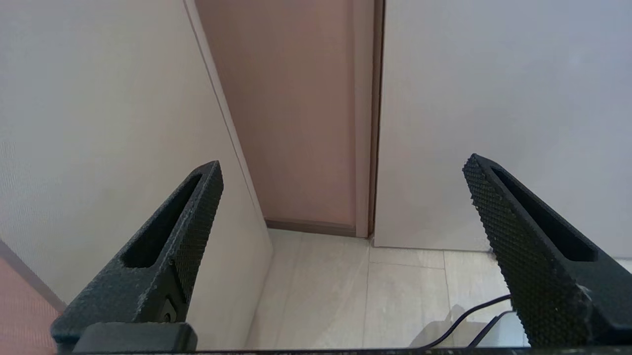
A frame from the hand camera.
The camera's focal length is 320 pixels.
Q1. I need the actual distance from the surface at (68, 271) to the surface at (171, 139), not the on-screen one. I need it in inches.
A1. 8.2 inches

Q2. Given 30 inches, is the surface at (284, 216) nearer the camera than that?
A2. No

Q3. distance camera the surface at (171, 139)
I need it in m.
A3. 0.460 meters

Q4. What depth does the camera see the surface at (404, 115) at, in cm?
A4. 63.4 centimeters

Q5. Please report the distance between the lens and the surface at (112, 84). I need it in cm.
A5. 35.6 centimeters

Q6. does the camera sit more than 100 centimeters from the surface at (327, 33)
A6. No

